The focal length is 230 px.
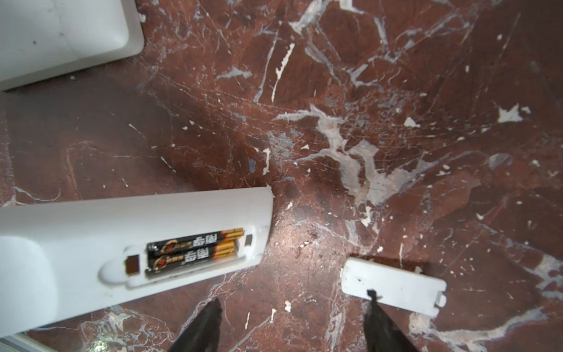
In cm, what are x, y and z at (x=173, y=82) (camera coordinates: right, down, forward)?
(-6.8, -5.6, 15.0)

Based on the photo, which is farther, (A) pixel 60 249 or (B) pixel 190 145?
(B) pixel 190 145

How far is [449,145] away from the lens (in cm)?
12.8

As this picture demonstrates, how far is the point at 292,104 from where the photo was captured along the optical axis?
0.458ft

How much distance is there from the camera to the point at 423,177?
13.4 cm

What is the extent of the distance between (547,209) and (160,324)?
280mm

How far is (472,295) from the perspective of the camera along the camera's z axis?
0.468 feet

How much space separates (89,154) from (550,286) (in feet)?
1.036

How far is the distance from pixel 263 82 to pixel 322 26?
4.4 centimetres

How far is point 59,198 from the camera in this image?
186 millimetres

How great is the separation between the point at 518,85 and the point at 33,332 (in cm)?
42.0

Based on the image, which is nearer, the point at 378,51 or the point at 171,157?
the point at 378,51

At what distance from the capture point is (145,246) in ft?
0.333

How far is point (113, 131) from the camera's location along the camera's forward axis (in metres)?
0.165

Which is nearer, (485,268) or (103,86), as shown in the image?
(485,268)

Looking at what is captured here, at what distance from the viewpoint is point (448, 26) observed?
11.8 centimetres

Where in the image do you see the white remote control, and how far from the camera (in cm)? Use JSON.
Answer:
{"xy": [77, 244], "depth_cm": 8.8}

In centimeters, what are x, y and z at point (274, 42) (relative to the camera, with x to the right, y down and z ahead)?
(-0.4, -7.2, 13.5)
